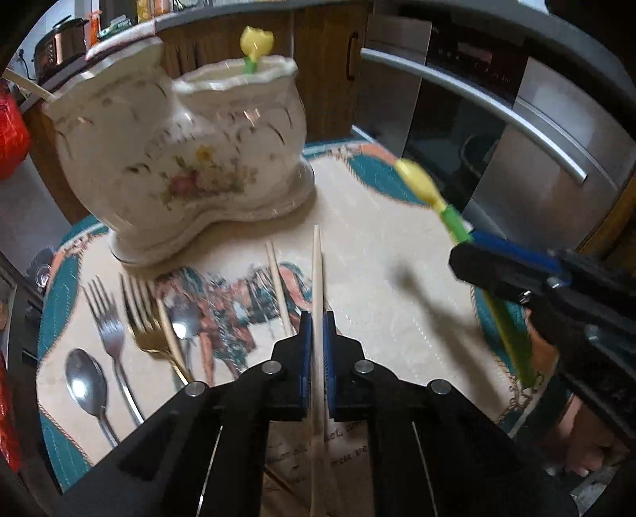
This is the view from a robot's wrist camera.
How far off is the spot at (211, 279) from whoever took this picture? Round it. 0.16 meters
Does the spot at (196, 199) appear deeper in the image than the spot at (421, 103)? no
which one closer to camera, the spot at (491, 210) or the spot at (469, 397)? the spot at (469, 397)
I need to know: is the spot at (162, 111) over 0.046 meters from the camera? yes
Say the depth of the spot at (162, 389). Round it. 0.11 meters
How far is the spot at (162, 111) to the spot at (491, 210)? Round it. 0.45 meters
